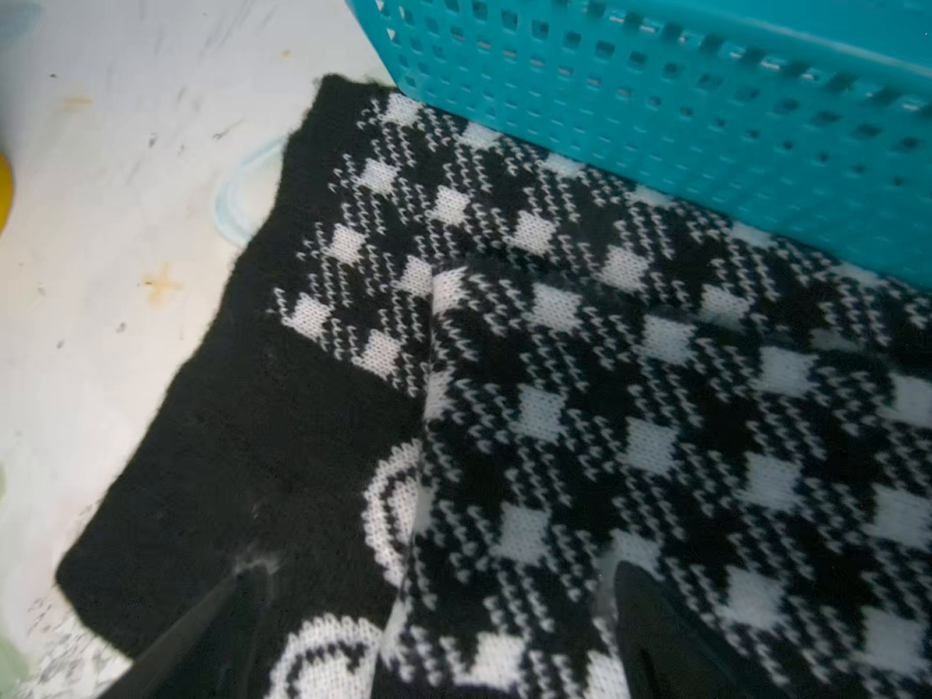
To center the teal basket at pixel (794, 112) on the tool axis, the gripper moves 11.6 centimeters to the right and 9.7 centimeters up.
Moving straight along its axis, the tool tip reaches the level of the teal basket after 7.9 centimeters.
